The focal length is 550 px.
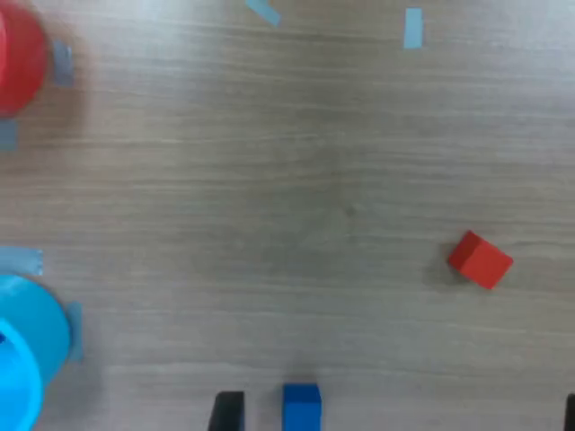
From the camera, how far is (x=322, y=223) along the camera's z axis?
0.367 metres

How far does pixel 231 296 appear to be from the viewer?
1.237 feet

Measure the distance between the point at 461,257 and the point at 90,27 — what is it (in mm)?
273

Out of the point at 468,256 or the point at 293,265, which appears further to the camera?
the point at 293,265

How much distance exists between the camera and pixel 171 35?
13.29 inches

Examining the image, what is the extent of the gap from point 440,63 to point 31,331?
29.3 centimetres

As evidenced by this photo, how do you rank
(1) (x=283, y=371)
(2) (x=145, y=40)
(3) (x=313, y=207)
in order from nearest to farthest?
(2) (x=145, y=40)
(3) (x=313, y=207)
(1) (x=283, y=371)

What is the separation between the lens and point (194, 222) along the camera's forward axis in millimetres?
364

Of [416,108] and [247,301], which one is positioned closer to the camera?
[416,108]

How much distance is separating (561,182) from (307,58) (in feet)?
0.611

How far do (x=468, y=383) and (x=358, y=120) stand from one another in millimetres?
206

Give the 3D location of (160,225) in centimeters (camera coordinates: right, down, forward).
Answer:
(-8.4, 0.6, 36.4)

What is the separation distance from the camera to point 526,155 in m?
0.362

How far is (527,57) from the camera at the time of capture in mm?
348

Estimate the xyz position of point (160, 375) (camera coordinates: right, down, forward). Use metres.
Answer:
(-0.089, 0.112, 0.388)

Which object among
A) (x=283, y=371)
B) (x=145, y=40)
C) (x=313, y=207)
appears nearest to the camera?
(x=145, y=40)

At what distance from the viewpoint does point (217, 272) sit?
0.373 m

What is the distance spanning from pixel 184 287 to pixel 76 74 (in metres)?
0.152

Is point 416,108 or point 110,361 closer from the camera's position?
point 416,108

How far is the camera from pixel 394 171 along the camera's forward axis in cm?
36.1

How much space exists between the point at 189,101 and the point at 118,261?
0.117 metres

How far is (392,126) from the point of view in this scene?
0.355 meters

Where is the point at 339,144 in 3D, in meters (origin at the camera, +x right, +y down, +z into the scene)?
(0.034, -0.047, 0.356)
